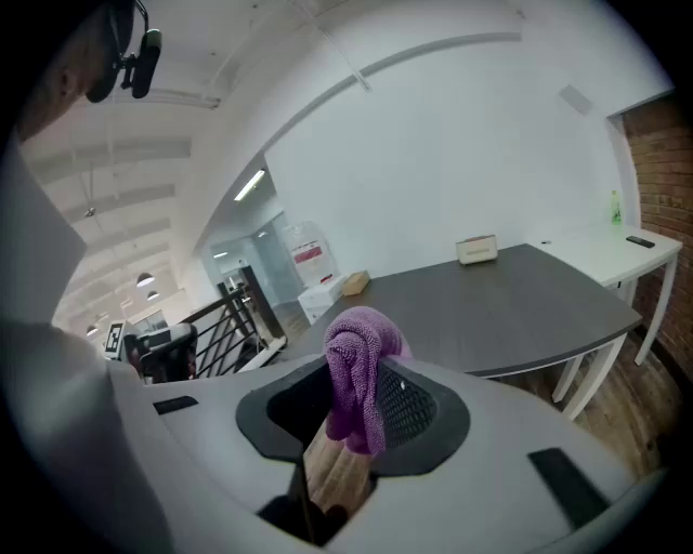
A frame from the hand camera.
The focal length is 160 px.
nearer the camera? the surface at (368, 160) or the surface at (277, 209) The surface at (368, 160)
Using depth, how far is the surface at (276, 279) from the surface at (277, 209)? 77.0 inches
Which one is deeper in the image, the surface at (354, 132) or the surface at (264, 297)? The surface at (264, 297)
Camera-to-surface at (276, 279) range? 173.8 inches
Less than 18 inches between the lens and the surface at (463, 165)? No
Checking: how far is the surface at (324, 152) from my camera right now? 39.6 inches
